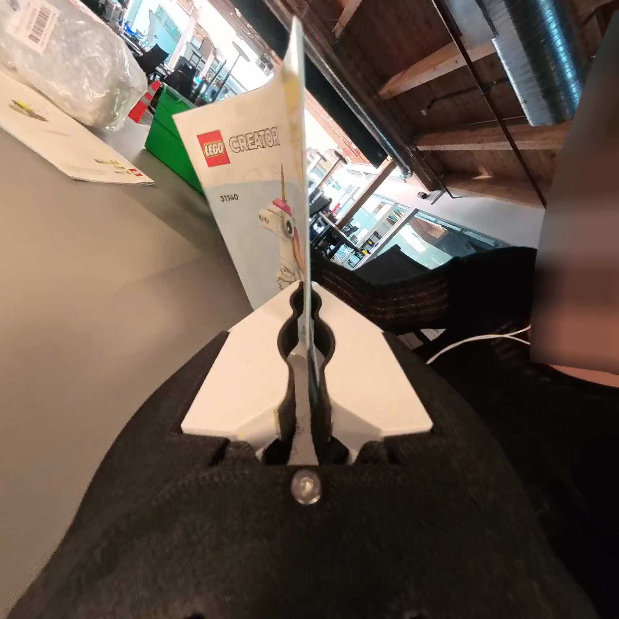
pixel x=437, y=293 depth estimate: 0.44 meters
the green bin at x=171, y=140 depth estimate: 0.44 meters
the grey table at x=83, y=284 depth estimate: 0.16 meters
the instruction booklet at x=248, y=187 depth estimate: 0.14 meters
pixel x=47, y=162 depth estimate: 0.23 meters
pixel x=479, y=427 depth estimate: 0.06 meters
